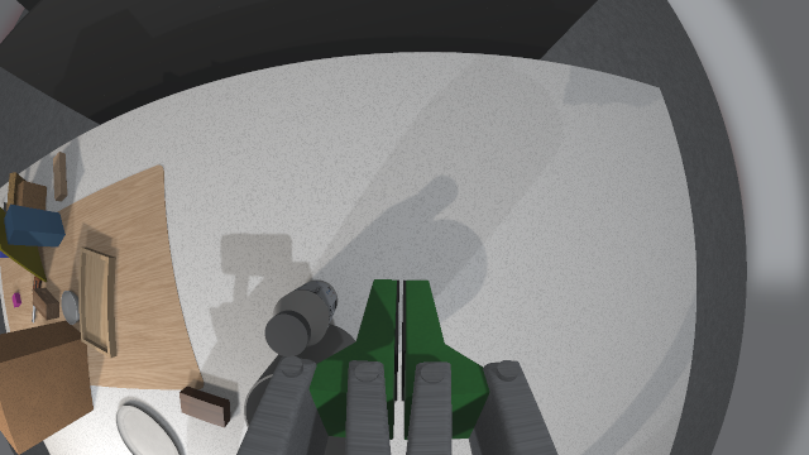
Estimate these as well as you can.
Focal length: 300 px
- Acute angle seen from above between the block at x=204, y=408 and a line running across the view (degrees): 8 degrees
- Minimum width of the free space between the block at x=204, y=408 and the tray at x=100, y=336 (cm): 14 cm
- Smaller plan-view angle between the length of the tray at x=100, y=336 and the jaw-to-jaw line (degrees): 83 degrees
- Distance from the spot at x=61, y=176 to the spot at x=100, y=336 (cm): 28 cm
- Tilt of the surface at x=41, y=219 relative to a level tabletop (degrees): 90 degrees
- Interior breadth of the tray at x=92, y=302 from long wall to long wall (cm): 7 cm
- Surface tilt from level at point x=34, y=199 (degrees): 90 degrees
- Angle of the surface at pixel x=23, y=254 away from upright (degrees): 34 degrees
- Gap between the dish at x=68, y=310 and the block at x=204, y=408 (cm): 24 cm
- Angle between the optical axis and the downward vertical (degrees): 9 degrees
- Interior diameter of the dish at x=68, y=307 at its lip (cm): 5 cm
